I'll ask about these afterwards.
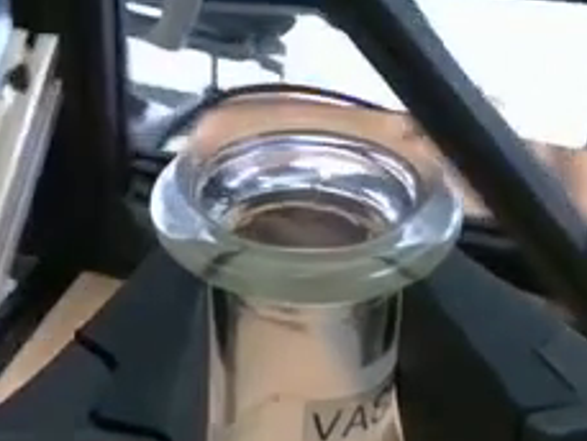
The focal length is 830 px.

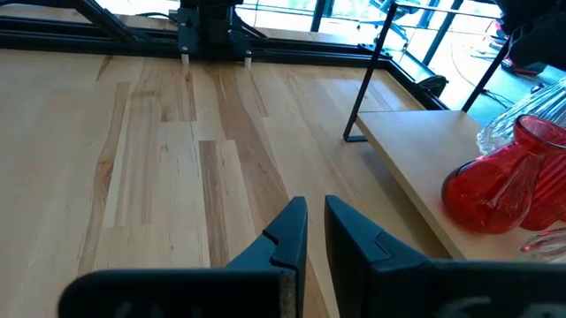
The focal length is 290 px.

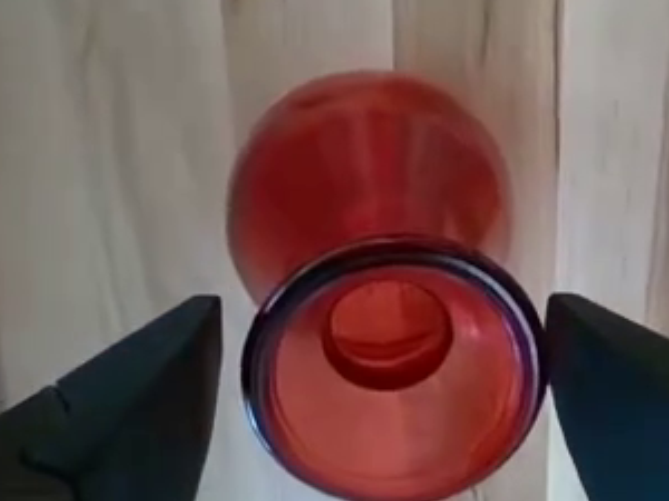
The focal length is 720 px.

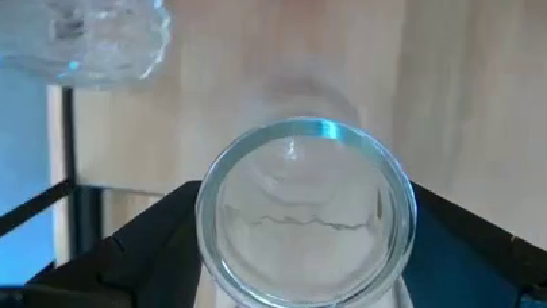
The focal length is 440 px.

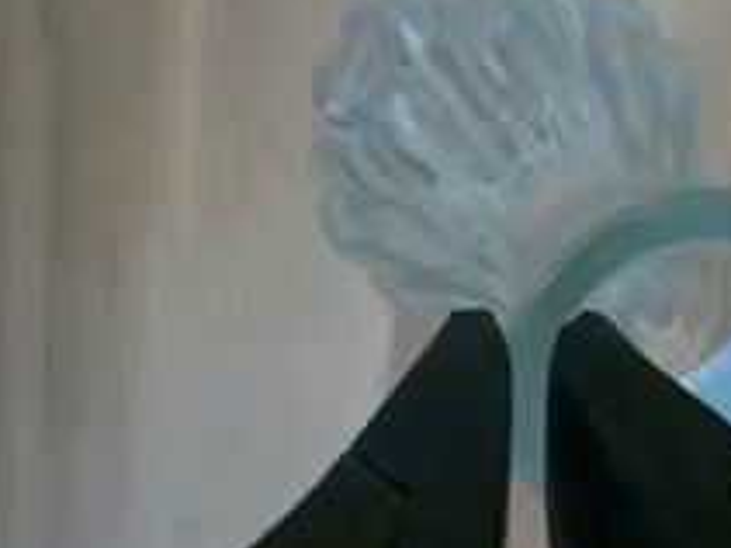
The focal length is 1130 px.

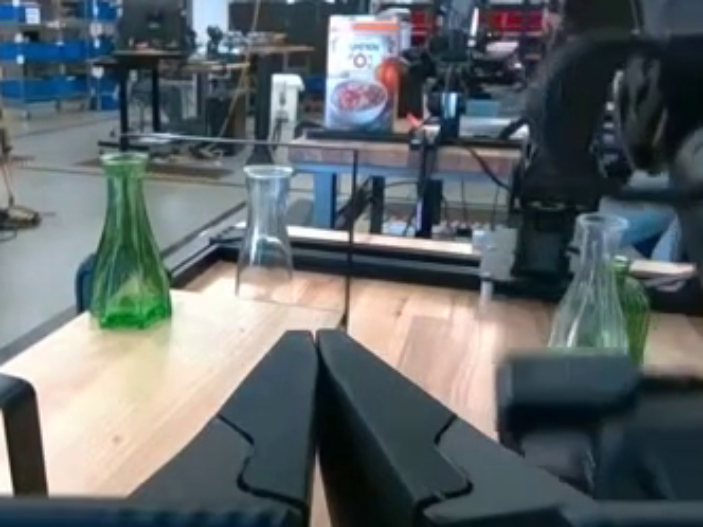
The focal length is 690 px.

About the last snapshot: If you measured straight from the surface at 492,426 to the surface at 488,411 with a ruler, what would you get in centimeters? approximately 2.1 cm
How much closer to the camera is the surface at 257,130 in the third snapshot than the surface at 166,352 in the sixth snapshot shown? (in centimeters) 29.0 cm
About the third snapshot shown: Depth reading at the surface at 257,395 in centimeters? approximately 10.3 cm
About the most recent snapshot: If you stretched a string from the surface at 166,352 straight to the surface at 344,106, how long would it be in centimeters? approximately 164.4 cm
